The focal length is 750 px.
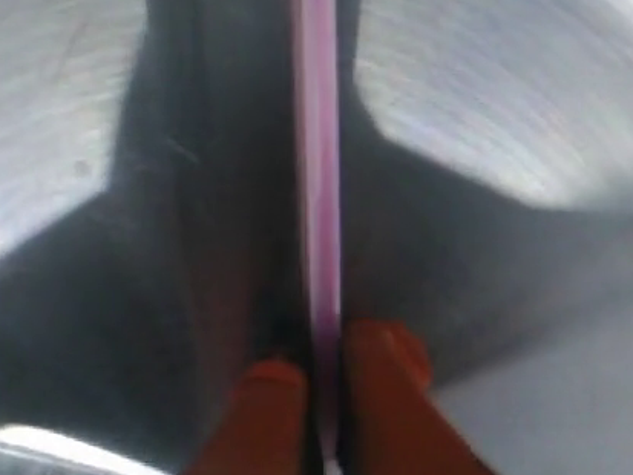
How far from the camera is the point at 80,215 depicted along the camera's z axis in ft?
0.344

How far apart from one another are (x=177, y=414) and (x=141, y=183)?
3.5 centimetres

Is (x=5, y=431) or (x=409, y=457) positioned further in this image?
(x=5, y=431)

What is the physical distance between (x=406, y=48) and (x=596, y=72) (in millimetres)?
26

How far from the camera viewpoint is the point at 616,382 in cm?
11.2

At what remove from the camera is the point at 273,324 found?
0.111 metres

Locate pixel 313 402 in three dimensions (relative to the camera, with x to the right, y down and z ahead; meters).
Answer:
(0.000, 0.022, 0.104)

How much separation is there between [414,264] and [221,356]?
31mm

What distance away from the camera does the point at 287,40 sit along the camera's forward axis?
10.1 centimetres

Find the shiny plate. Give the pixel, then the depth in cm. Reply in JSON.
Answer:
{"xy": [601, 80], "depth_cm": 10.3}

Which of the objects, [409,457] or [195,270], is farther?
[195,270]

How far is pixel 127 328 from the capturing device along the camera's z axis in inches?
4.30

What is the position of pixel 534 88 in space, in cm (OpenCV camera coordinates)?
(3.0, -2.0, 10.2)

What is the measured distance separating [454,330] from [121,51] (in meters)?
0.061

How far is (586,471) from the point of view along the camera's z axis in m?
0.115

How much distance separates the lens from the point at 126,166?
0.104 m

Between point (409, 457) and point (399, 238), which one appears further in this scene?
point (399, 238)

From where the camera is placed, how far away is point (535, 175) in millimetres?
105

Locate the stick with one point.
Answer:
[316, 80]
